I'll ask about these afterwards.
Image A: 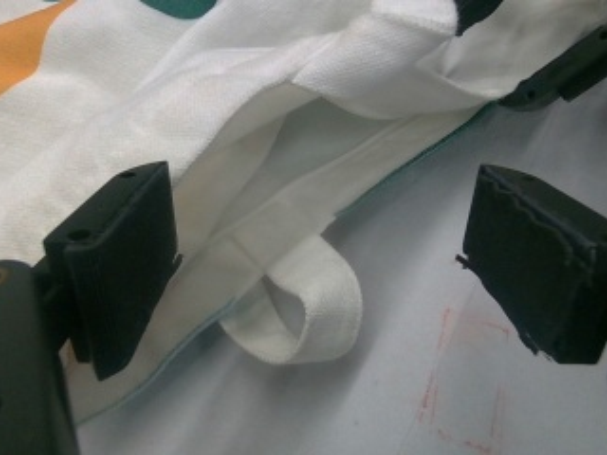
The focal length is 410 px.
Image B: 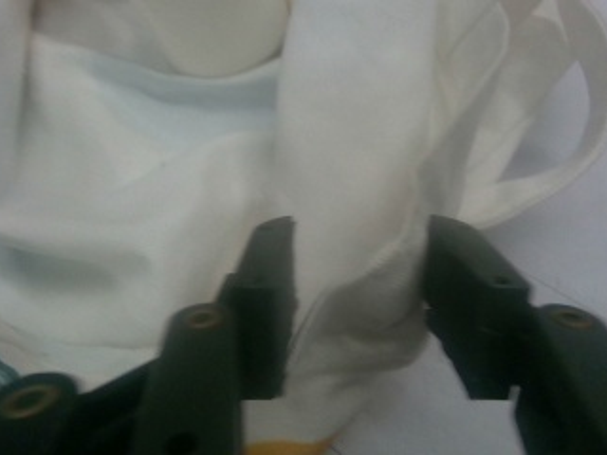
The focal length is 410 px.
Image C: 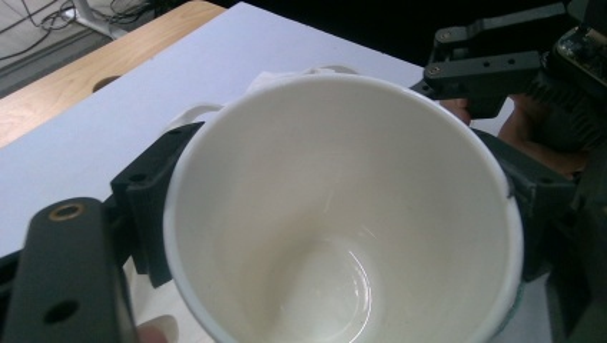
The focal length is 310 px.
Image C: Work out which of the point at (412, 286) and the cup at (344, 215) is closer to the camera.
That would be the point at (412, 286).
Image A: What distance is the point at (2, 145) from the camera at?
Maybe 15.9 cm.
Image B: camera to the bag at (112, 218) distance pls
16.8 cm or so.
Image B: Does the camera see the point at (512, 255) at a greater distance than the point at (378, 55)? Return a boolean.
true
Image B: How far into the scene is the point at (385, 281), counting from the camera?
9.3 cm from the camera.
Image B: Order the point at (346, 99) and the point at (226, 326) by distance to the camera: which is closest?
The point at (226, 326).
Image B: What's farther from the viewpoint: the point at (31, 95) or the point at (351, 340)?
The point at (31, 95), it's more distant.
